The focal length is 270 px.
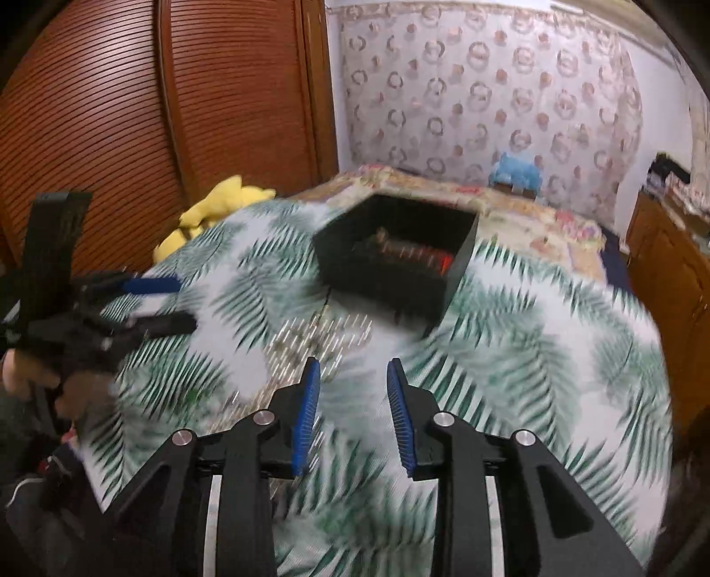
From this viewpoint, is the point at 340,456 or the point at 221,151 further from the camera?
the point at 221,151

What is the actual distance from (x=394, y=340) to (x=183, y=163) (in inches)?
37.73

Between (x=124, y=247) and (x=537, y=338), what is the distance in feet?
3.51

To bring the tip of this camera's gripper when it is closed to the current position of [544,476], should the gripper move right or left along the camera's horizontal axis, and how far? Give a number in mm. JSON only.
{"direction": "right", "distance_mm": 50}

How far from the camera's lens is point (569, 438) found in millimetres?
131

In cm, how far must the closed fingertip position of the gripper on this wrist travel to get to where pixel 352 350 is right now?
8.8

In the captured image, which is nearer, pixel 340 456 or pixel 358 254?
pixel 340 456

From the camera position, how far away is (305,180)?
4.276 feet

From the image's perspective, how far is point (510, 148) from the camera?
1480 millimetres

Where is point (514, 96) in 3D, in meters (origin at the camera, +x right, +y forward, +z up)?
(1.080, 1.212, 1.372)

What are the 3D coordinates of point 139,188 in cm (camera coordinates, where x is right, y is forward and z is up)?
(-72.1, 64.9, 37.4)

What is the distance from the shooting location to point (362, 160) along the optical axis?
2180mm

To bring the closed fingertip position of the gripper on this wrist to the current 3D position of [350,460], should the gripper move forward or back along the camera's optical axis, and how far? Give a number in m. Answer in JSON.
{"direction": "forward", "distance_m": 0.022}

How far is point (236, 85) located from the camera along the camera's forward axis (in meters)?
0.75

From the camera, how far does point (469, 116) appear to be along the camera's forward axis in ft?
4.87

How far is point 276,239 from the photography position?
364 mm

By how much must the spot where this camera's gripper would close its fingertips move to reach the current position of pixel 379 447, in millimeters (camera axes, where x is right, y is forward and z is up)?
(15, 27, -57)

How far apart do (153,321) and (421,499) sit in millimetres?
200

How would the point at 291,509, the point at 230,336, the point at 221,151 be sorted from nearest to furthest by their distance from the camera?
1. the point at 291,509
2. the point at 230,336
3. the point at 221,151

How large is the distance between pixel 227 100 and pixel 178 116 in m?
0.22

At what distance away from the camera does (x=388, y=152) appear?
2.00 metres

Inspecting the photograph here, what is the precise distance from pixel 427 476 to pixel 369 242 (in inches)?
11.52

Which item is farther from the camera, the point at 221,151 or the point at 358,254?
the point at 221,151

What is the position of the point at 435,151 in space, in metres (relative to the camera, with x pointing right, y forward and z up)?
(0.622, 1.795, 1.126)

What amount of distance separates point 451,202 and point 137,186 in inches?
49.50

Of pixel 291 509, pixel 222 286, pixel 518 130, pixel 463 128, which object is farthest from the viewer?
pixel 463 128

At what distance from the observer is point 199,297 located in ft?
0.94
